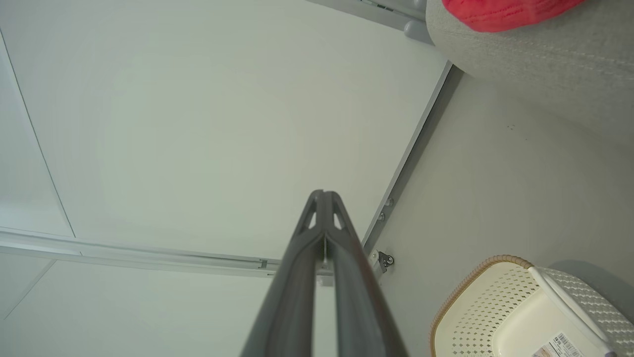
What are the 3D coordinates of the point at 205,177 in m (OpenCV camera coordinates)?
(-0.371, -0.002, 0.811)

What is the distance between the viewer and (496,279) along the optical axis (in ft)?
1.296

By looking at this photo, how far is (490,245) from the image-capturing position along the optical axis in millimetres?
540

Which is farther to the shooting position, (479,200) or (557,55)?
(479,200)

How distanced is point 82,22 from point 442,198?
41.57 inches

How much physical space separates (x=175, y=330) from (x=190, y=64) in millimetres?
764

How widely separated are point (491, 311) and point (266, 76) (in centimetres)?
73.7

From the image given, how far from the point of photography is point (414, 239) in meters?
0.810

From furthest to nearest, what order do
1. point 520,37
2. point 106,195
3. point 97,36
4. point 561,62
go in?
point 106,195 → point 97,36 → point 520,37 → point 561,62

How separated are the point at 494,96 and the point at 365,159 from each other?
0.388 metres

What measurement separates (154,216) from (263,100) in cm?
60.6

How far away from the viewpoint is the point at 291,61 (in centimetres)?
64.5

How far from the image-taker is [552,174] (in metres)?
0.437

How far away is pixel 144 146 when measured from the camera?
2.416ft

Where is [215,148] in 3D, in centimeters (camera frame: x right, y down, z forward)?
(-31.5, -9.4, 75.8)

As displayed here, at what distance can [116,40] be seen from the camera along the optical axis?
0.583 metres

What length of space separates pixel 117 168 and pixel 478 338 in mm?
1069

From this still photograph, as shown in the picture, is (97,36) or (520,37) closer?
(520,37)

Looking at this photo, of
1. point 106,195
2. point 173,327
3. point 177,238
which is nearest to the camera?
point 173,327

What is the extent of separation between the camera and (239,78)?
25.92 inches

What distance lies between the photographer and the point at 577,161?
1.311 feet

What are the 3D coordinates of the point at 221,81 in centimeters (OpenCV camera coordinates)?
(-25.8, -26.4, 65.8)

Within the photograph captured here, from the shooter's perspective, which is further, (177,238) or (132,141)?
(177,238)
